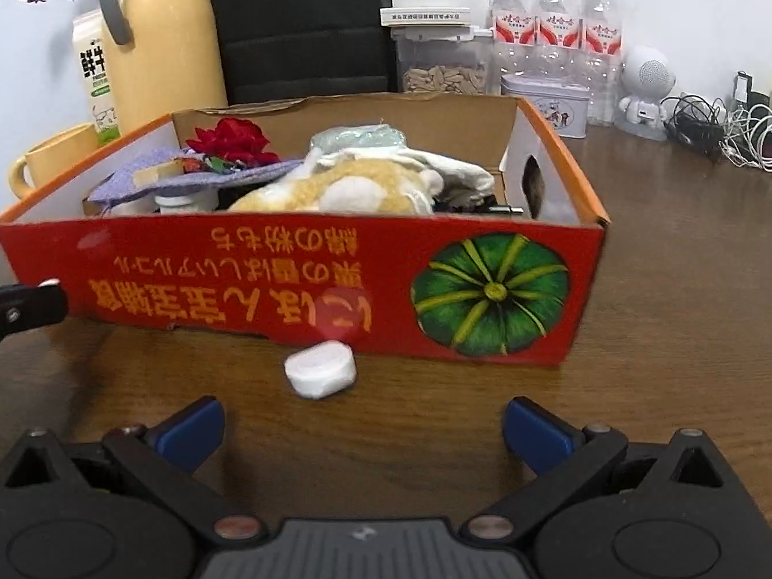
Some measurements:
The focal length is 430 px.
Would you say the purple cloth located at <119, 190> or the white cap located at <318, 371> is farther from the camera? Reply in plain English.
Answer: The purple cloth is further away.
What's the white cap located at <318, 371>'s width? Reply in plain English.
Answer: I'd put it at 2.7 cm.
